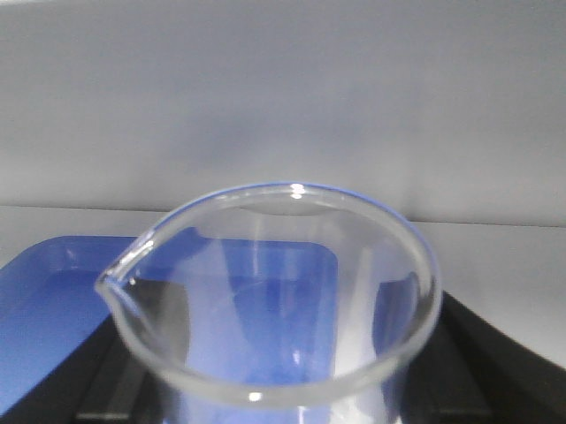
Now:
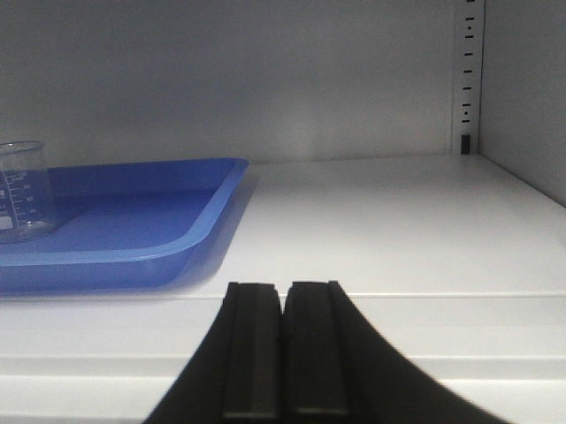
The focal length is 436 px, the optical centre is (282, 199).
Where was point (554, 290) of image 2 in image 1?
out of view
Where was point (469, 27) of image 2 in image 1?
out of view
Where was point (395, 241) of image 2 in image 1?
out of view
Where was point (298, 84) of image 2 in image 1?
[405, 143]
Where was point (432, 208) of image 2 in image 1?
out of view
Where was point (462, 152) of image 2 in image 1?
out of view
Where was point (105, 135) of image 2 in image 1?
[186, 181]
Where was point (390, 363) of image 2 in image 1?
on the gripper
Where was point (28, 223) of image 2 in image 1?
hidden
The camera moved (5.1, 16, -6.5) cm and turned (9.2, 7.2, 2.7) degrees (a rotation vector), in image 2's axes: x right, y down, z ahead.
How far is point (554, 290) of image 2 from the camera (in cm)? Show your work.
Same point in image 1: out of view, so can't triangulate
Depth ≈ 24.0 cm
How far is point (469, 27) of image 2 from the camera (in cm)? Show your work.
Same point in image 1: out of view, so can't triangulate
Depth ≈ 52.4 cm
